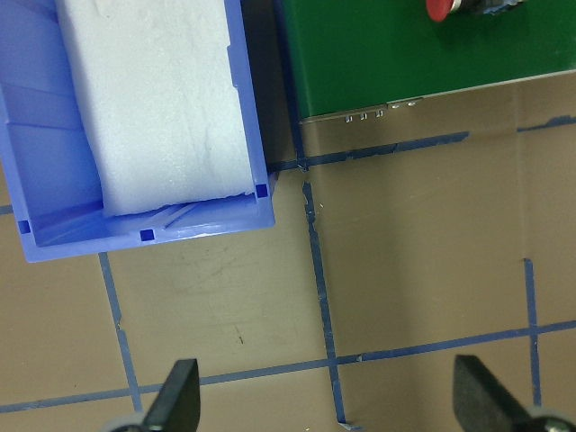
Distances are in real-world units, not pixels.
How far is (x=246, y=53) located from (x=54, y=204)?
21.5cm

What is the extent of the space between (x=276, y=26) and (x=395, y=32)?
5.21 inches

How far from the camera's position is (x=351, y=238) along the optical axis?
47.7 centimetres

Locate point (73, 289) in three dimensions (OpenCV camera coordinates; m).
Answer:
(-0.252, 0.083, 0.485)

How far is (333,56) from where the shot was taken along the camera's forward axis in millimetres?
371

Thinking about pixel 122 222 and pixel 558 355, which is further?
pixel 558 355

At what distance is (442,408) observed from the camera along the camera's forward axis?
20.23 inches

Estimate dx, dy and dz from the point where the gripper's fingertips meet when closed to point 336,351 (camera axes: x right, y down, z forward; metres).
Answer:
(0.042, 0.103, 0.340)

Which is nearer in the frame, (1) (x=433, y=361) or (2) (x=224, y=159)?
(2) (x=224, y=159)

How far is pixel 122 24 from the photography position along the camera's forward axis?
0.406m

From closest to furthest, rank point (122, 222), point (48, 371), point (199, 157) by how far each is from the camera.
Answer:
point (122, 222) → point (199, 157) → point (48, 371)

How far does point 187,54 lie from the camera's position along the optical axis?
41.2 centimetres

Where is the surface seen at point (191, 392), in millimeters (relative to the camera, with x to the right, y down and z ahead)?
(-32, 57, 136)

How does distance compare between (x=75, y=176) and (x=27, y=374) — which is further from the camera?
(x=27, y=374)

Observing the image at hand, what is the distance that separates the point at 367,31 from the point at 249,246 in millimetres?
253

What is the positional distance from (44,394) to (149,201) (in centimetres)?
28.9

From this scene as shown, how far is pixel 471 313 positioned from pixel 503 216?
0.394 ft

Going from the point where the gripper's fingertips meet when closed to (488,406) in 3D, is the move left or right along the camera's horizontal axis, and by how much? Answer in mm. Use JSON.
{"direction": "right", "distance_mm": 44}

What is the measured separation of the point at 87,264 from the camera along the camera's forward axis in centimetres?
48.0

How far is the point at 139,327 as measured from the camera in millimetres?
494

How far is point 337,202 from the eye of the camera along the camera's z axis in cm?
47.0

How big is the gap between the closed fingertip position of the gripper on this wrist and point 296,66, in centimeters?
29.1

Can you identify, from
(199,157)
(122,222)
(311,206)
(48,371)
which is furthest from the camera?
(48,371)

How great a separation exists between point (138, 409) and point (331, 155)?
0.386 m

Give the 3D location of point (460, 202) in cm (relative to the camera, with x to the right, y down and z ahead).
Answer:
(19.2, -1.8, 47.1)

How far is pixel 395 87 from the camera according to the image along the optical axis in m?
0.377

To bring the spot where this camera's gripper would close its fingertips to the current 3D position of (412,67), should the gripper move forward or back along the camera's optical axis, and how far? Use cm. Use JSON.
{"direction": "forward", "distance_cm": 21.4}
